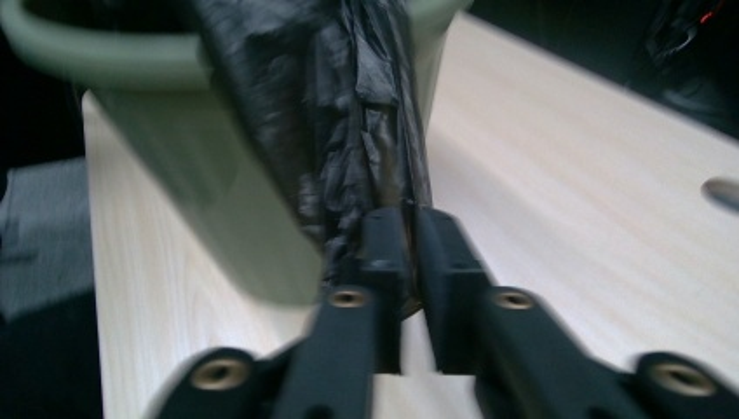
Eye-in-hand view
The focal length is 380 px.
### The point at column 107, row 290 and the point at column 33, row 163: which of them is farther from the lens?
the point at column 33, row 163

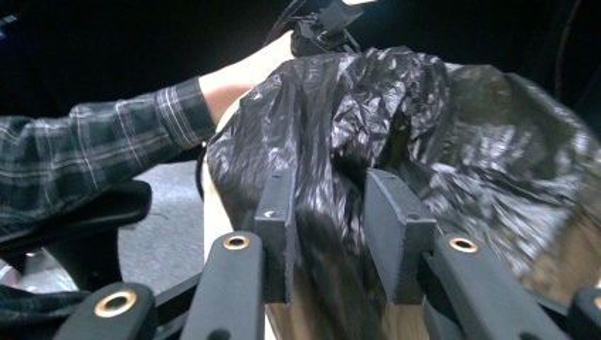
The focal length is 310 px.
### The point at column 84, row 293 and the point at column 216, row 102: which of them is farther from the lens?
the point at column 84, row 293

